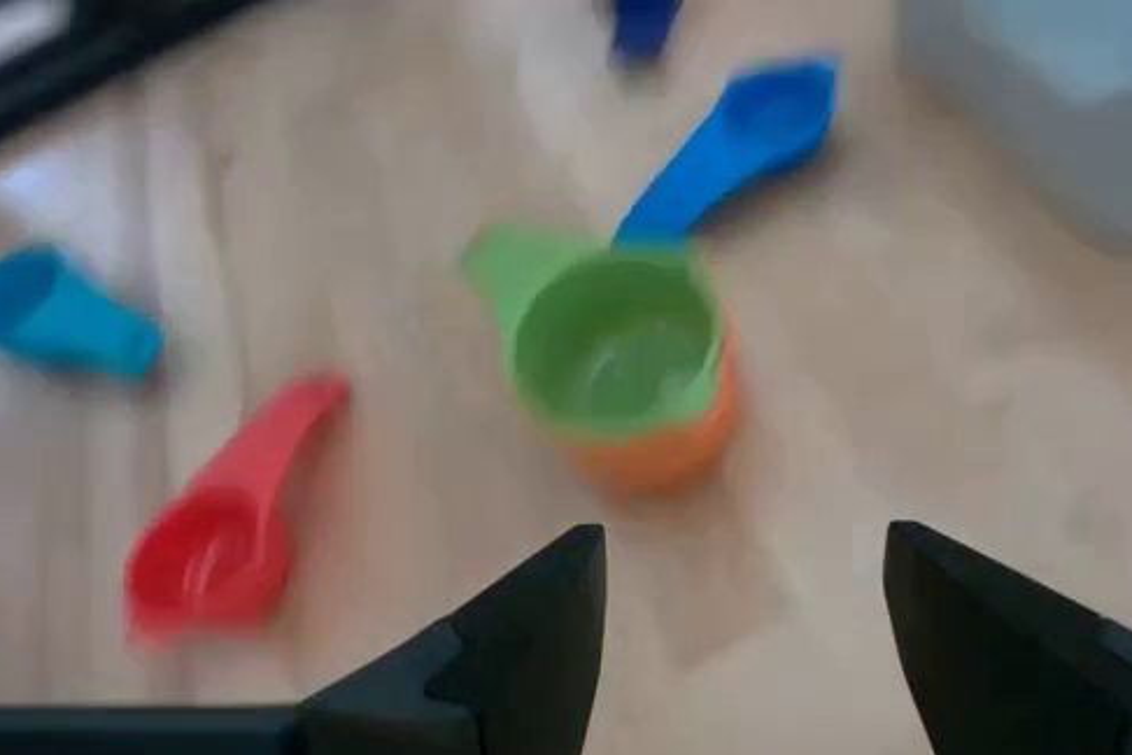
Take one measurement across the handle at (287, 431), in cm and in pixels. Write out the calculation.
Physical size ≈ 6.7 cm
Opposite edges: (235, 489), (339, 375)
Size in the image = √((339 - 235)² + (489 - 375)²) = 154 px
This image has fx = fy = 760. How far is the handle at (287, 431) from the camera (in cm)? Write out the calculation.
Depth = focal length × physical size / size in the image = 760 × 6.7 / 154 = 33.1 cm
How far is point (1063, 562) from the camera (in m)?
0.247
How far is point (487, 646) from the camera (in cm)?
6.9
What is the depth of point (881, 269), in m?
0.314
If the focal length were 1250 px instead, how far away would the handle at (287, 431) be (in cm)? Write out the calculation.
Depth = focal length × physical size / size in the image = 1250 × 6.7 / 154 = 54.4 cm
